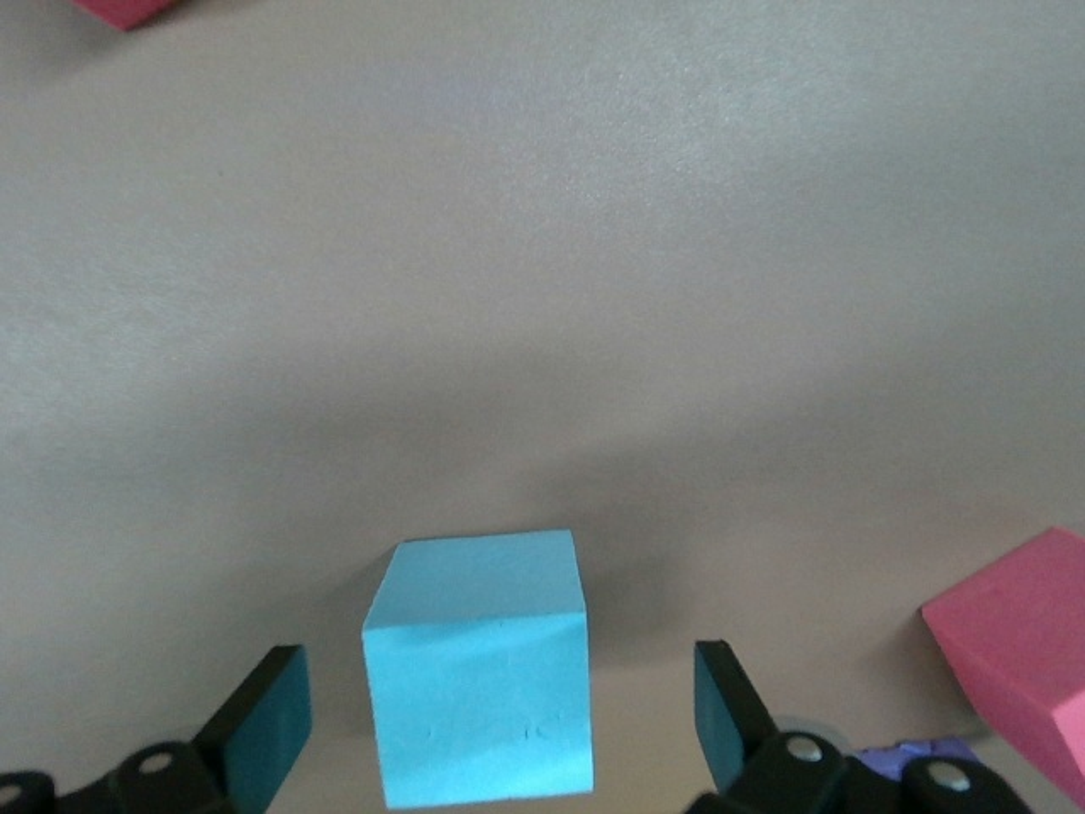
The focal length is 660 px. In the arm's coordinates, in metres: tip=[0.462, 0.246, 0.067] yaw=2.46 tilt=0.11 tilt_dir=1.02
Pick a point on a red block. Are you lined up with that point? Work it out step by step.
Red block: pixel (1018, 652)
Where the gripper would land: (505, 614)
Gap right in the image ≈ 0.165 m
Gap up in the image ≈ -0.031 m
Image right, in the arm's axes = (cos(yaw), sin(yaw)) = (cos(2.46), sin(2.46)) = (-0.777, 0.630)
Image up, in the arm's axes = (-sin(yaw), cos(yaw)) = (-0.630, -0.777)
Move = gap right * image right + gap up * image up = 0.165 * (-0.777, 0.630) + (-0.031) * (-0.630, -0.777) = (-0.109, 0.128) m
Target = tip + move = (0.462, 0.246) + (-0.109, 0.128) = (0.353, 0.374) m
Distance to move = sqrt((-0.109)^2 + 0.128^2) = 0.168 m
Lined up (within 0.02 m)? 0.168 >= 0.02, so no
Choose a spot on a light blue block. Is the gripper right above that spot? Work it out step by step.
Light blue block: pixel (478, 670)
Where the gripper would land: (505, 614)
Gap right in the image ≈ -0.007 m
Gap up in the image ≈ -0.013 m
Image right, in the arm's axes = (cos(yaw), sin(yaw)) = (cos(2.46), sin(2.46)) = (-0.777, 0.630)
Image up, in the arm's axes = (-sin(yaw), cos(yaw)) = (-0.630, -0.777)
Move = gap right * image right + gap up * image up = -0.007 * (-0.777, 0.630) + (-0.013) * (-0.630, -0.777) = (0.014, 0.006) m
Target = tip + move = (0.462, 0.246) + (0.014, 0.006) = (0.476, 0.252) m
Distance to move = sqrt(0.014^2 + 0.006^2) = 0.015 m
Lined up (within 0.02 m)? 0.015 < 0.02, so yes
